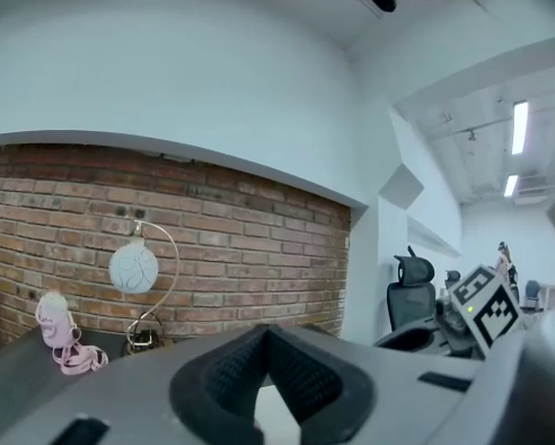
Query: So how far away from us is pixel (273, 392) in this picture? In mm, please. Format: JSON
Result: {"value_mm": 235}
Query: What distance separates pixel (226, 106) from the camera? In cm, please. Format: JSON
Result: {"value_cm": 57.0}
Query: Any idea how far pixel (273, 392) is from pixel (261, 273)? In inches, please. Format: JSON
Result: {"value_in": 18.6}
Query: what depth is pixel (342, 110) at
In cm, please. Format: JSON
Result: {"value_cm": 94.5}
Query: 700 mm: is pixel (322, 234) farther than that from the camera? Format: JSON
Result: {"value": true}
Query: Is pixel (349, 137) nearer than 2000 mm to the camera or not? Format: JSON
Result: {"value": true}
